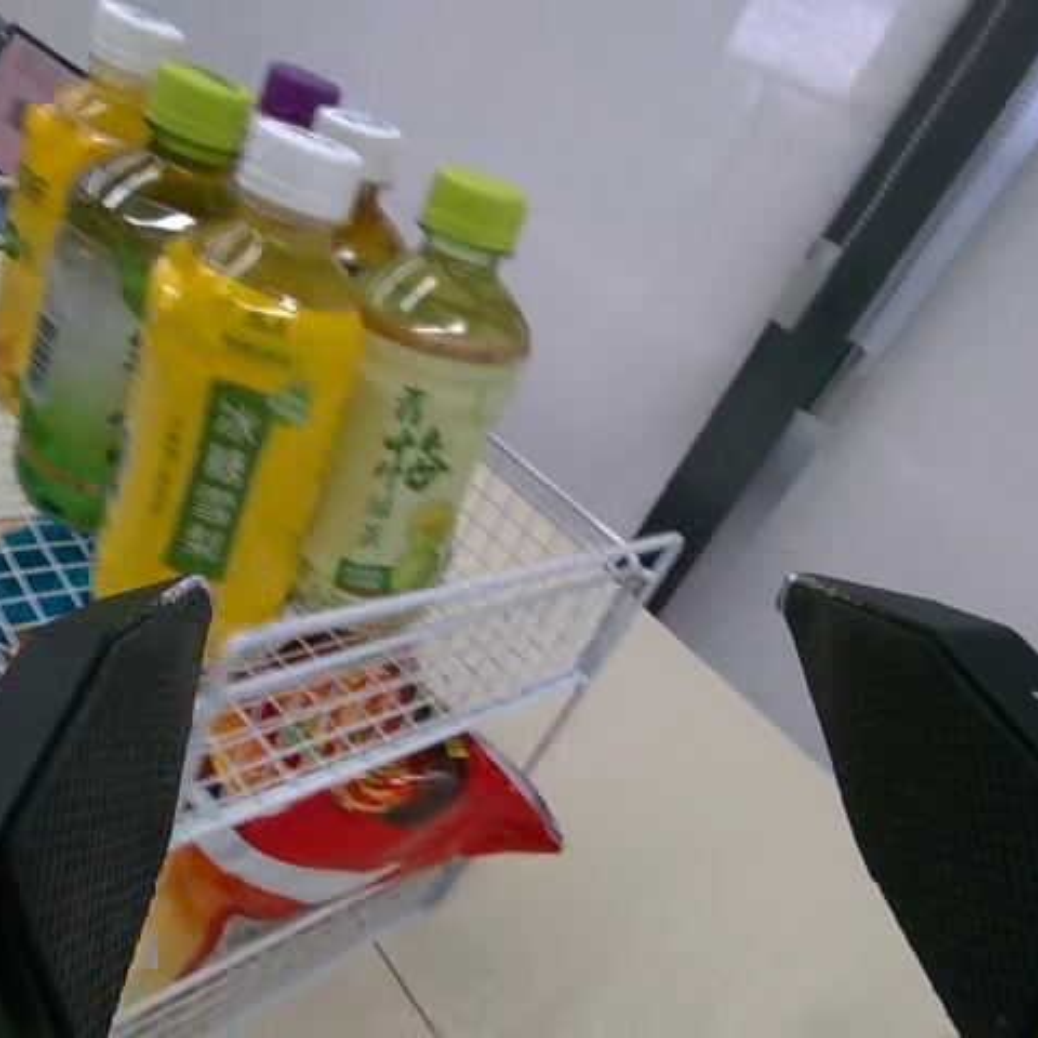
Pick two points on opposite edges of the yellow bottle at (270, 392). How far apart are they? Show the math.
Actual span ~ 6.1 cm
Edge pixels: (139, 365), (347, 408)
Span in pixels = sqrt((347 - 139)**2 + (408 - 365)**2) = 212 px
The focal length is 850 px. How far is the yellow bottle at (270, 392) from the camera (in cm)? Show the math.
Distance from the camera = focal length * actual span / span in pixels = 850 * 6.1 / 212 = 24.5 cm
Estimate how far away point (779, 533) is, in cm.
76.7
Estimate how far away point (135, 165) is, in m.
0.255
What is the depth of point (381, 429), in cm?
26.3
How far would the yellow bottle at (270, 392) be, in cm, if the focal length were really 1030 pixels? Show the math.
Distance from the camera = focal length * actual span / span in pixels = 1030 * 6.1 / 212 = 29.6 cm
